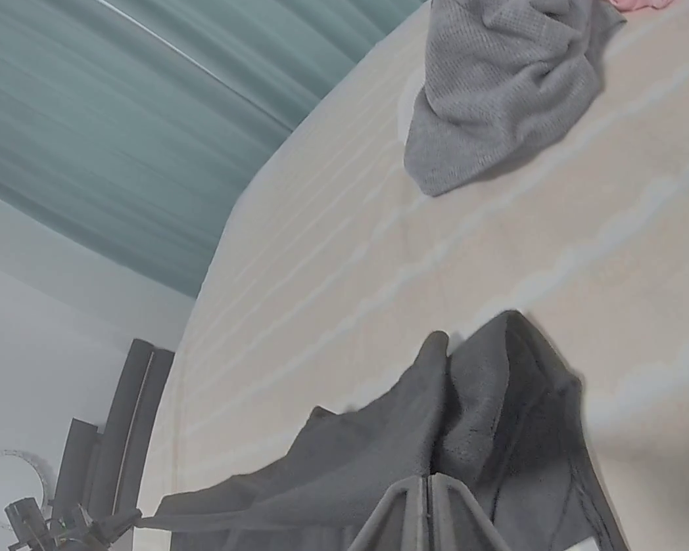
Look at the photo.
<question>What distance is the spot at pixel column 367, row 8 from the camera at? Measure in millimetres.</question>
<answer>1151 mm</answer>
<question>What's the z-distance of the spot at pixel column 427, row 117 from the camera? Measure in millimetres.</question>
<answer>276 mm</answer>
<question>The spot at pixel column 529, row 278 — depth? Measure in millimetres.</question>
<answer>175 mm</answer>
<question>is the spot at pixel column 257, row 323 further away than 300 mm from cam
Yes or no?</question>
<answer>yes</answer>
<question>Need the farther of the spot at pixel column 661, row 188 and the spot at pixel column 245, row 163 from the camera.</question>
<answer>the spot at pixel column 245, row 163</answer>
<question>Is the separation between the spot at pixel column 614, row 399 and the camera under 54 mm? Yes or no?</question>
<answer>no</answer>
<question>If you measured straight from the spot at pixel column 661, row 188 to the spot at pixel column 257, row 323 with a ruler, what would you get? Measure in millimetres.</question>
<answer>485 mm</answer>
